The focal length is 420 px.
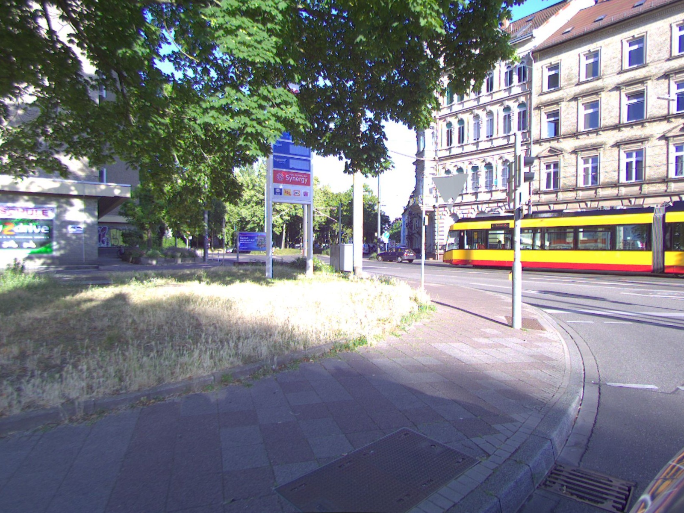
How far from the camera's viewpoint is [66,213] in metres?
21.0

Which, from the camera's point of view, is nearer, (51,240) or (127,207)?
(51,240)

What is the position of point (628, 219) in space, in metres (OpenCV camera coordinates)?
(14.12, -1.73, 20.92)

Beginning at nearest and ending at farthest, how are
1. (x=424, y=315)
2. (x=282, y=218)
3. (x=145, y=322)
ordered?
(x=145, y=322)
(x=424, y=315)
(x=282, y=218)

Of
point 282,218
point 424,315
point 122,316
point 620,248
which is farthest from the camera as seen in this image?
point 282,218

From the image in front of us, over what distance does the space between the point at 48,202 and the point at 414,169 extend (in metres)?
30.7

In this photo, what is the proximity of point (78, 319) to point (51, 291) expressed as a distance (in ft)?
14.6

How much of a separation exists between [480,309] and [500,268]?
56.0 ft

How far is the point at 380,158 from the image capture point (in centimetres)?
744

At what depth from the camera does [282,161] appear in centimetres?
1485

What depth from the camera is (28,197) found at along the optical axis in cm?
2014

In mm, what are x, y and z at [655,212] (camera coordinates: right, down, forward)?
(14846, -2007, 20089)

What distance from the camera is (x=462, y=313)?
8695 millimetres

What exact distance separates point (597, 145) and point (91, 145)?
3046cm

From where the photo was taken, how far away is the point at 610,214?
21550 millimetres

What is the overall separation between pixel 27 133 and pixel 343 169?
7659 mm

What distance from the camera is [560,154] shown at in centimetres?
3104

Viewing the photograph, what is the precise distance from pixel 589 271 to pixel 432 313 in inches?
688

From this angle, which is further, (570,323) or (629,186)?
(629,186)

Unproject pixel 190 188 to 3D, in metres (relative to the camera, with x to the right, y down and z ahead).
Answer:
(-3.18, -1.37, 8.85)

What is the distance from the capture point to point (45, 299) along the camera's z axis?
817 cm

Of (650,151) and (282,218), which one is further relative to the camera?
(282,218)

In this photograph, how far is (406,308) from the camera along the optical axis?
8225 mm
